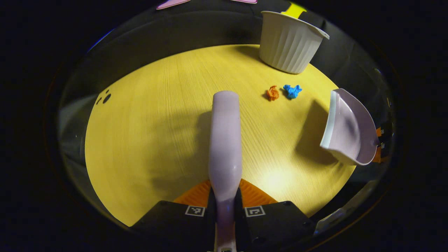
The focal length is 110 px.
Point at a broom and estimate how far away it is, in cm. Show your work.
Pixel: (225, 140)
Edge pixels: (208, 171), (242, 171)
Apparent span = 242 - 208 = 34 px
Real span ~ 3.6 cm
Distance = focal length * real span / apparent span = 110 * 3.6 / 34 = 11.6 cm
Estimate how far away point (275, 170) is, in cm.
16.2
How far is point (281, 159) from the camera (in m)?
0.17
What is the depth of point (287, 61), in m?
0.25
